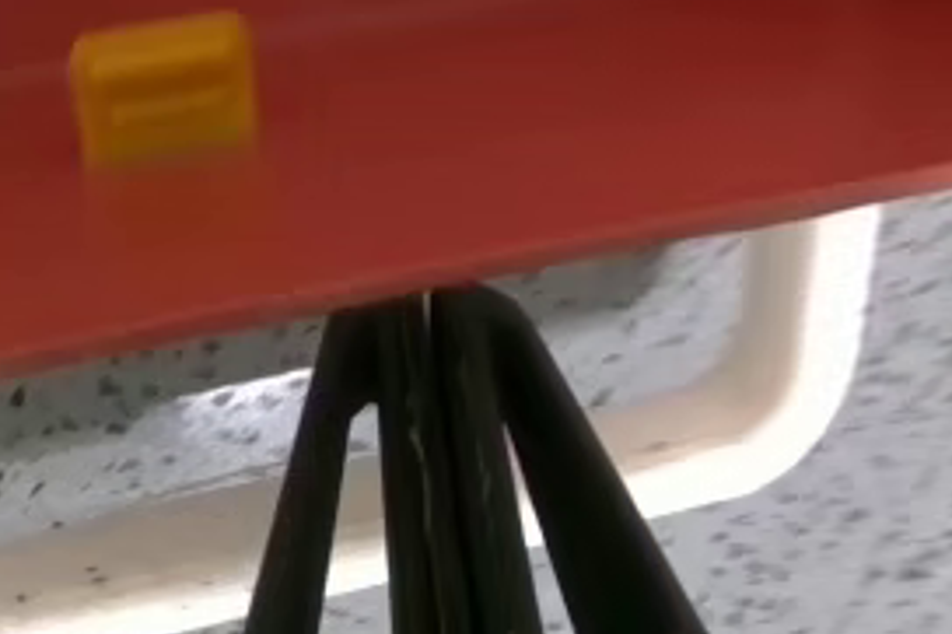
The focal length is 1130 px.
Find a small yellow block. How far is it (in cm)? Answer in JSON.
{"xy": [159, 71], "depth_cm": 9.2}
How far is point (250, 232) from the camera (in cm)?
8.1
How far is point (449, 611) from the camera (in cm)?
8.4
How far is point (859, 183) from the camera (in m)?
0.078
